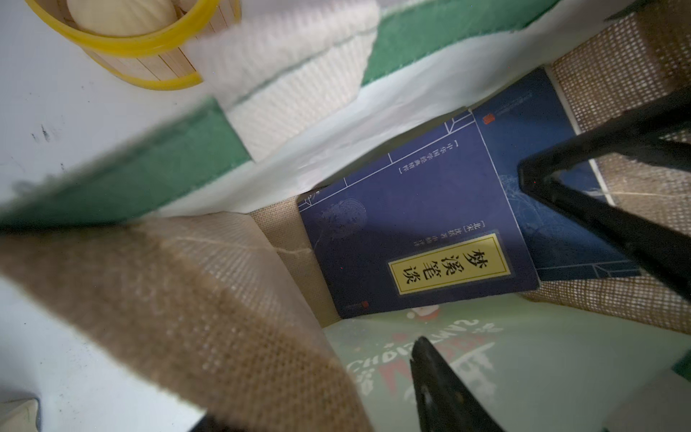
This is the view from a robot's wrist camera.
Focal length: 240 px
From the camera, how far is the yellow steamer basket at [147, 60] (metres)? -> 0.217 metres.
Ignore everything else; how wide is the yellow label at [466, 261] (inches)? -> 1.2 inches.
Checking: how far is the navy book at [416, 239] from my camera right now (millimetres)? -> 207 millimetres.
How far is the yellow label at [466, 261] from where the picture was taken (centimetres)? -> 19.4 centimetres.
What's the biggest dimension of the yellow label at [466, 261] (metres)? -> 0.089 metres.
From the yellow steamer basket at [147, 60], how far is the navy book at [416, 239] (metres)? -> 0.280 metres.
